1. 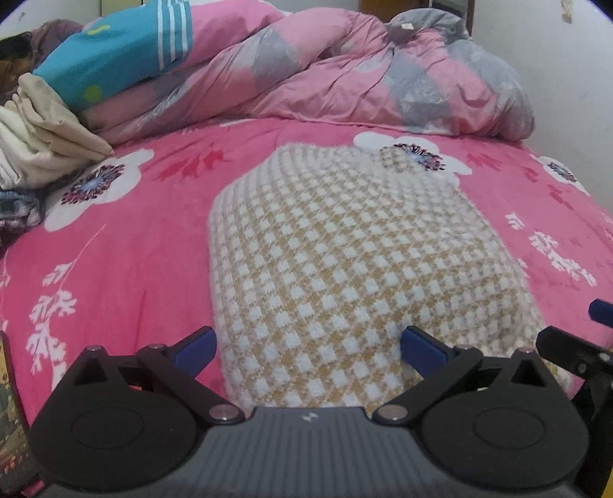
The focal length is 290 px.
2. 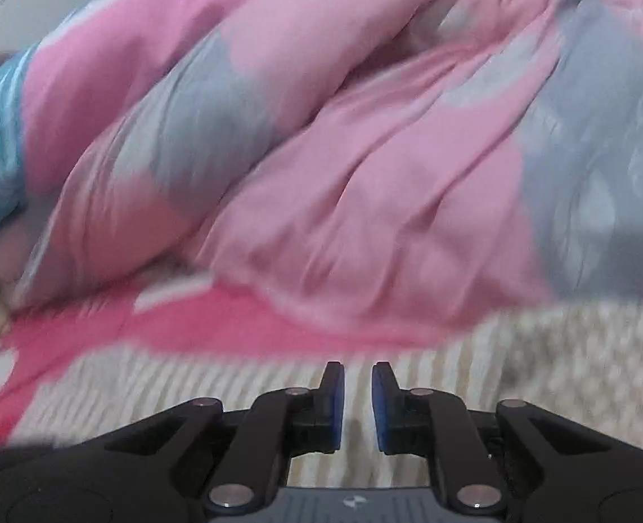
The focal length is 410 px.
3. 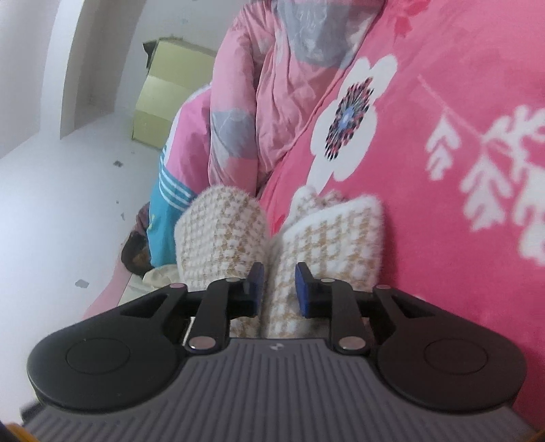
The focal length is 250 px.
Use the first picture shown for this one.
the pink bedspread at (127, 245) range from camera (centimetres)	28.2
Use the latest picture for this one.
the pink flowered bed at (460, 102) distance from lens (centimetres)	13.1
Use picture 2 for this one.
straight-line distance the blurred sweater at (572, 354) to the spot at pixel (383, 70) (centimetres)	32.3
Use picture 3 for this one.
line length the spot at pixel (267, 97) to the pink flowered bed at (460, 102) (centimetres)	55.3
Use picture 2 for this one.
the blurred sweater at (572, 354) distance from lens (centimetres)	16.6
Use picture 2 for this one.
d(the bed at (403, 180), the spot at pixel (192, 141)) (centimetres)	21.3
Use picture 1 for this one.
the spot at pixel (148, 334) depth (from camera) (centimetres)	20.3
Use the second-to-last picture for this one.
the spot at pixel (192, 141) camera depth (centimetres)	37.6
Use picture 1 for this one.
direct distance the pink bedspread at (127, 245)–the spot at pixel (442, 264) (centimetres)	31.7
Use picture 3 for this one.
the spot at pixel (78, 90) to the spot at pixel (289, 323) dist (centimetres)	313.1
